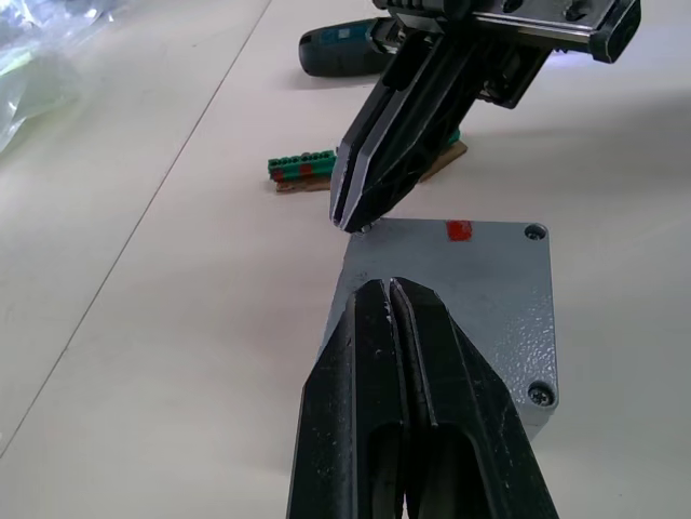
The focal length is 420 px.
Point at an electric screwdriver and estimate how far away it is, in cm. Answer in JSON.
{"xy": [336, 52], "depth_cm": 31.9}
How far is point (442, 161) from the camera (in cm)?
26.9
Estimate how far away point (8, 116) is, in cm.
35.9
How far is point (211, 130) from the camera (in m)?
0.34
